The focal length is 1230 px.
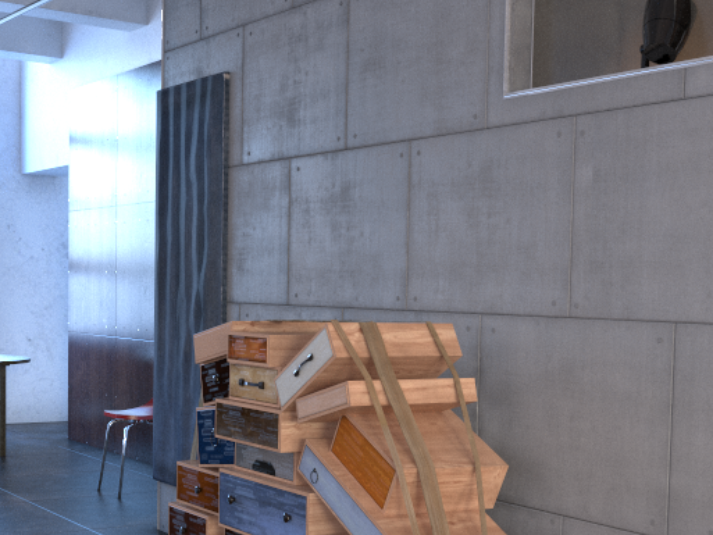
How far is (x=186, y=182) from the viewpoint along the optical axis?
22.4 ft

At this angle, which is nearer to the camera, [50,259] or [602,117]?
[602,117]

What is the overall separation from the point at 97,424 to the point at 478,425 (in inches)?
268

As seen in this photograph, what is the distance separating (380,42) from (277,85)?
90cm

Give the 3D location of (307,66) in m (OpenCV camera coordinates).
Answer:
(-0.22, -0.92, 5.83)

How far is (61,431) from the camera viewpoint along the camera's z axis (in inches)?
474

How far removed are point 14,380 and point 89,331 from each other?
209 centimetres

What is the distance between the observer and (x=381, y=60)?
209 inches

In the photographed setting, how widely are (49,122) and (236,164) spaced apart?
6156 millimetres

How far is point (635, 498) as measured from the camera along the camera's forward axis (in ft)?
12.9

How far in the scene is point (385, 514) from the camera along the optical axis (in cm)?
395

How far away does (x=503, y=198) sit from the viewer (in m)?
4.57

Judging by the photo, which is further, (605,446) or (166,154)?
(166,154)

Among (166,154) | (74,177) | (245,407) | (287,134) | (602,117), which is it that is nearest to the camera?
(602,117)

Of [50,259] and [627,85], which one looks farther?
[50,259]

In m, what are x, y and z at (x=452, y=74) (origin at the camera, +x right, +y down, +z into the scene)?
(0.38, -0.75, 4.87)

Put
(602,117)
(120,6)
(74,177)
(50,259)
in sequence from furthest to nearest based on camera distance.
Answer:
(50,259)
(74,177)
(120,6)
(602,117)

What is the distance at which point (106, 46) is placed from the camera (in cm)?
1087

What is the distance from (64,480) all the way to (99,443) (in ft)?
5.95

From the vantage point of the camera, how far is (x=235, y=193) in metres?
6.43

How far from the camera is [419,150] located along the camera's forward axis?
504cm

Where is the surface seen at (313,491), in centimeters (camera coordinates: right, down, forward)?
(-15, 78, 429)

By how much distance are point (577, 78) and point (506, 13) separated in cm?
39
